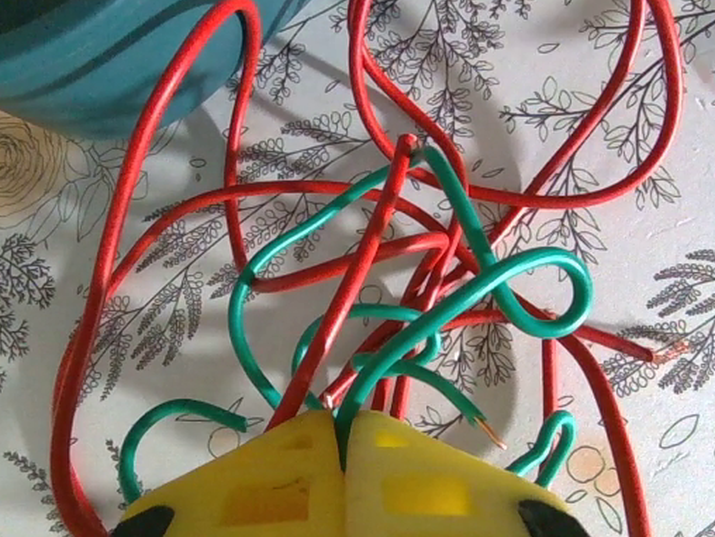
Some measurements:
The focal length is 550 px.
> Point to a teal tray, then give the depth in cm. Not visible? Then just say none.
92,44, 8.7cm
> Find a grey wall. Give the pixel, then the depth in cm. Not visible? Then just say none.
none
